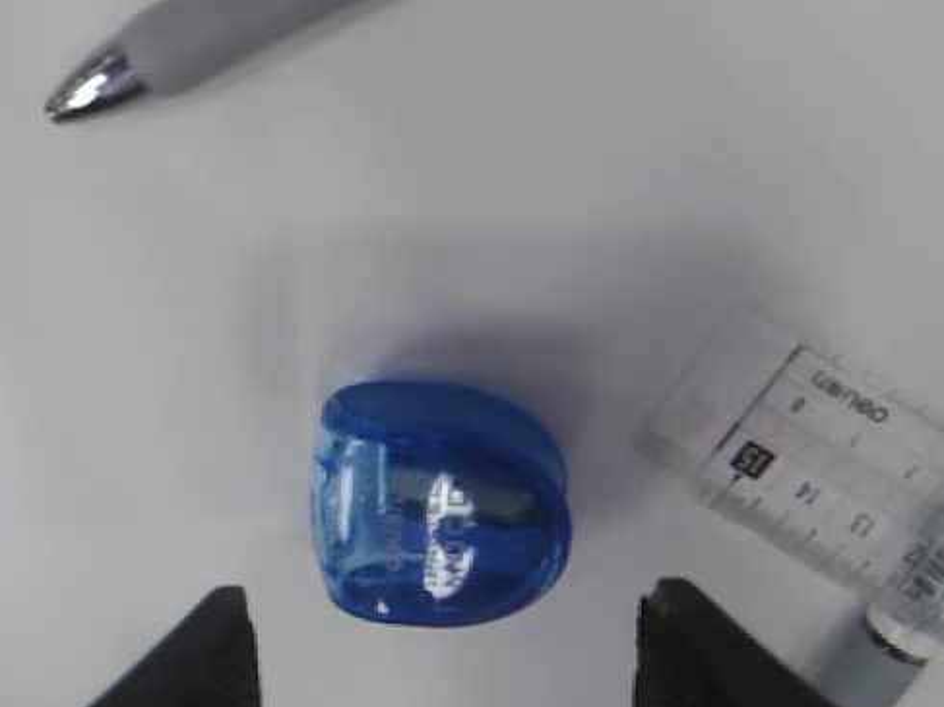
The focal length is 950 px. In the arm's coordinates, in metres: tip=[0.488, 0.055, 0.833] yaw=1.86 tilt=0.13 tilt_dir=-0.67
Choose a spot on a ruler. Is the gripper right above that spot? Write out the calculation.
Ruler: pixel (884, 506)
Spot straight below the gripper: (456, 511)
Offset right in the image ≈ 0.063 m
Offset up in the image ≈ 0.001 m
Image right, in the arm's axes = (cos(yaw), sin(yaw)) = (cos(1.86), sin(1.86)) = (-0.285, 0.958)
Image up, in the arm's axes = (-sin(yaw), cos(yaw)) = (-0.958, -0.285)
Move = offset right × image right + offset up × image up = 0.063 × (-0.285, 0.958) + 0.001 × (-0.958, -0.285) = (-0.019, 0.060) m
New position = tip + move = (0.488, 0.055) + (-0.019, 0.060) = (0.469, 0.115) m
Distance to move = √((-0.019)² + 0.060²) = 0.063 m
Lined up (within 0.02 m)? 0.063 ≥ 0.02, so no
